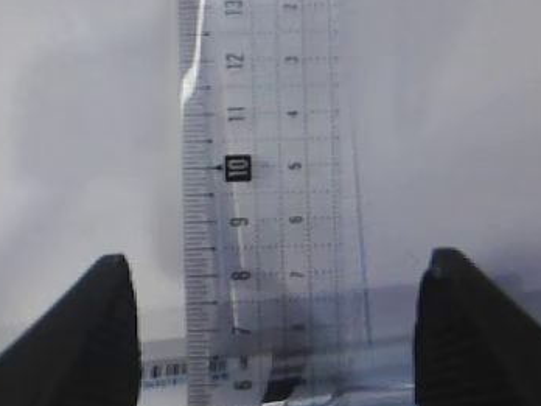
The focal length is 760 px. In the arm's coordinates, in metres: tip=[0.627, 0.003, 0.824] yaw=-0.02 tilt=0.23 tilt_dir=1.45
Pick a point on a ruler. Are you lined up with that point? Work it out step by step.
Ruler: pixel (271, 221)
Where the gripper would land: (266, 218)
Error right in the picture ≈ 0.001 m
Error up in the picture ≈ -0.001 m
Picture right, in the arm's axes = (cos(yaw), sin(yaw)) = (cos(-0.02), sin(-0.02)) = (1.000, -0.020)
Picture up, in the arm's axes = (-sin(yaw), cos(yaw)) = (0.020, 1.000)
Move = error right × picture right + error up × picture up = 0.001 × (1.000, -0.020) + (-0.001) × (0.020, 1.000) = (0.001, -0.001) m
New position = tip + move = (0.627, 0.003) + (0.001, -0.001) = (0.628, 0.002) m
Length of the move = √(0.001² + (-0.001)²) = 0.001 m
Lined up (within 0.02 m)? 0.001 < 0.02, so yes
